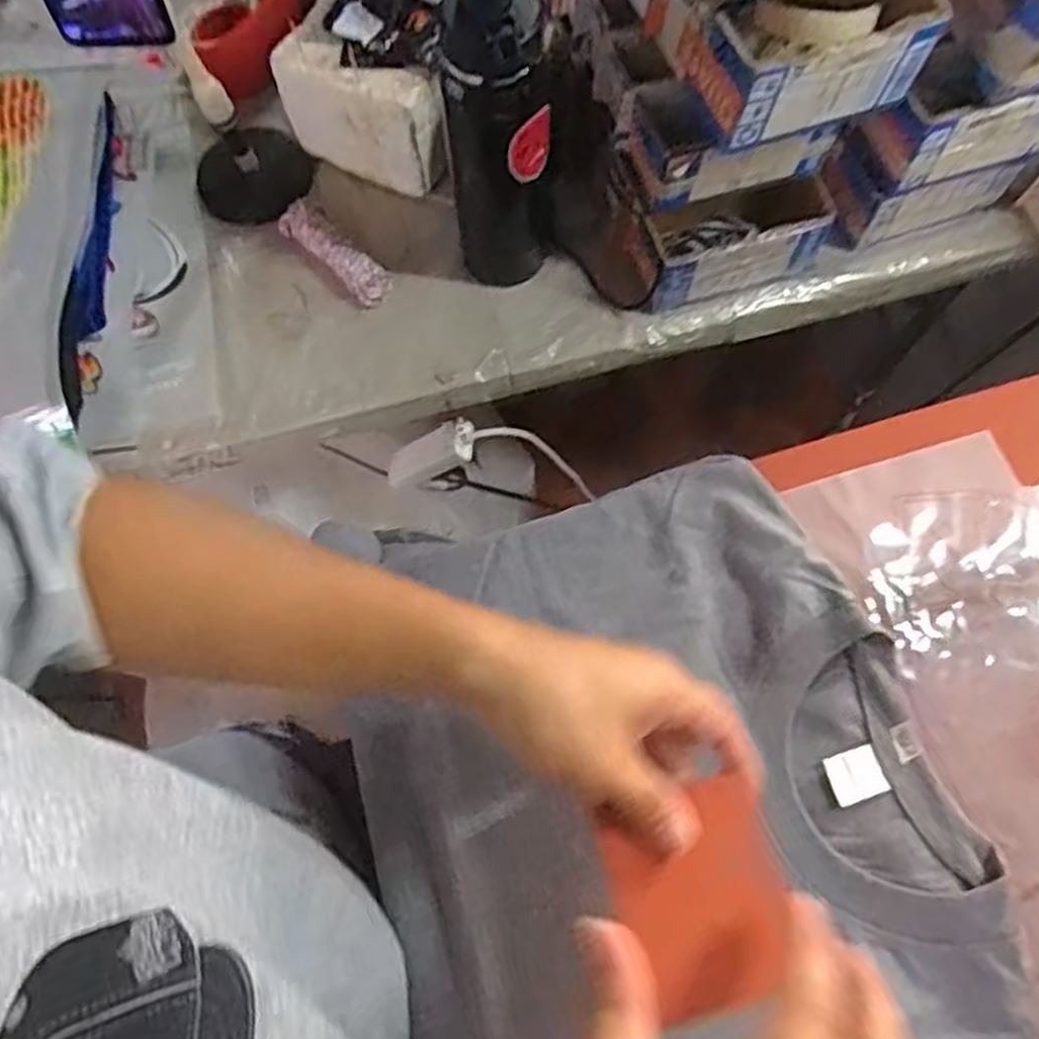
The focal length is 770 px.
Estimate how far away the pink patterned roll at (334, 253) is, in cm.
71.0
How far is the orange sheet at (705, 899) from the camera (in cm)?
34.3
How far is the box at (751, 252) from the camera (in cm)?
68.4
